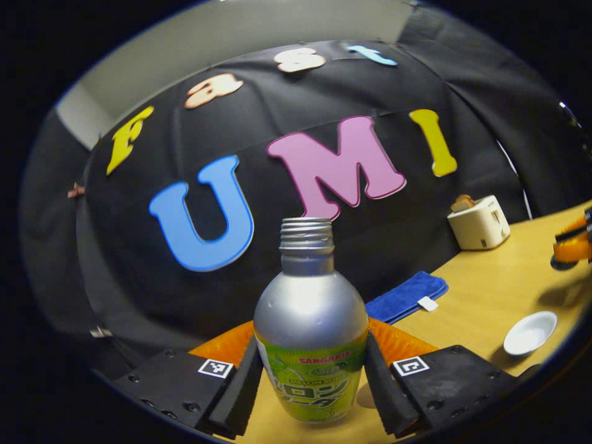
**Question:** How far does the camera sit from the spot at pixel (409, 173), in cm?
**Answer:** 54.1

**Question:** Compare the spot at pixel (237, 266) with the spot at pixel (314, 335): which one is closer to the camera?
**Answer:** spot at pixel (314, 335)

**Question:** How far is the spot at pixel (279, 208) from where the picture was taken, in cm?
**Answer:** 52.6

